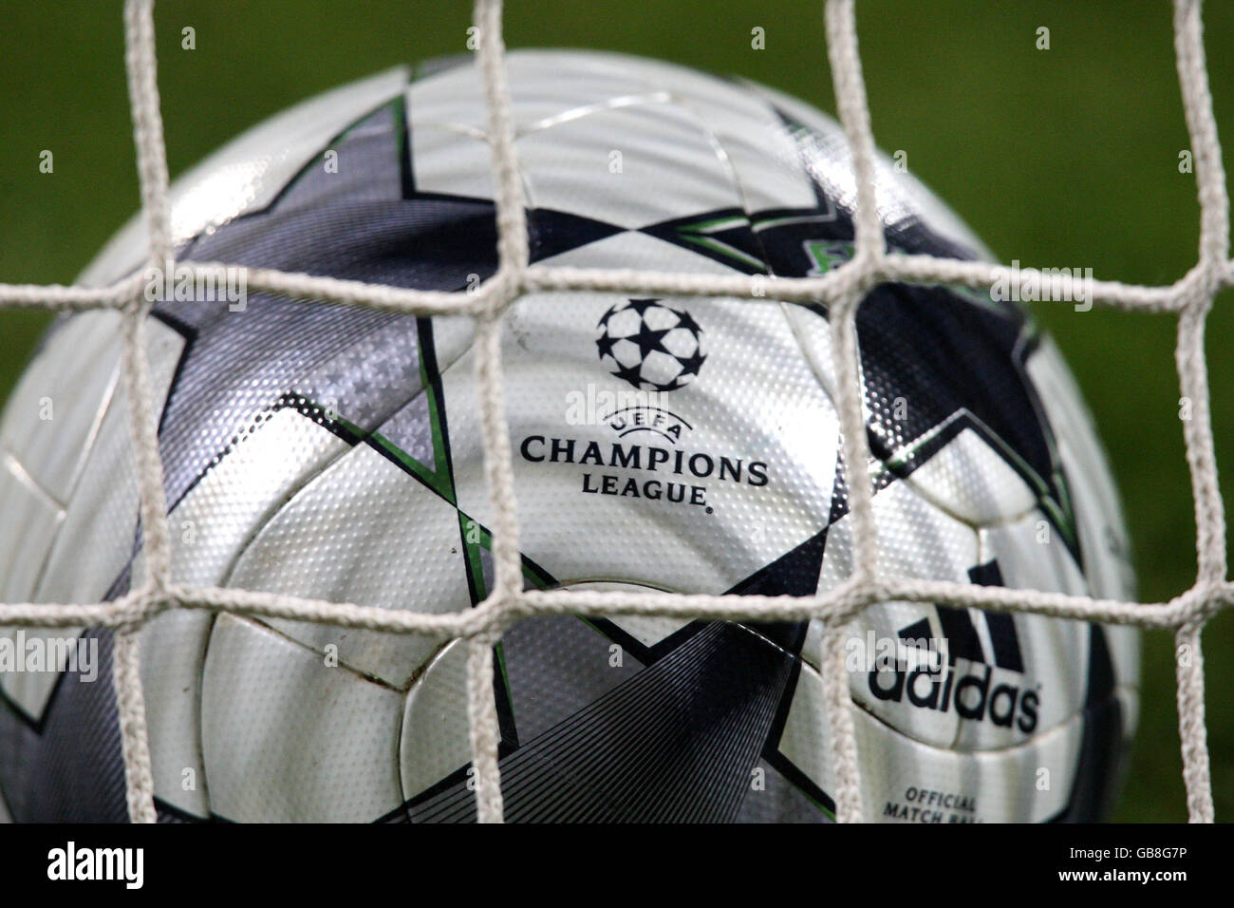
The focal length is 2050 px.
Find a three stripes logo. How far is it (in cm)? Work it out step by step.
Pixel: (979, 673)
Edges: (871, 671), (1023, 669)
Apparent span = √((1023 − 871)² + (671 − 669)²) = 152 px
Real span ≈ 3.0 cm
Depth = focal length × real span / apparent span = 2050 × 3.0 / 152 = 40.5 cm
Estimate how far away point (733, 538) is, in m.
0.396
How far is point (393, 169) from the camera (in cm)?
43.9
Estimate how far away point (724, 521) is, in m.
0.396
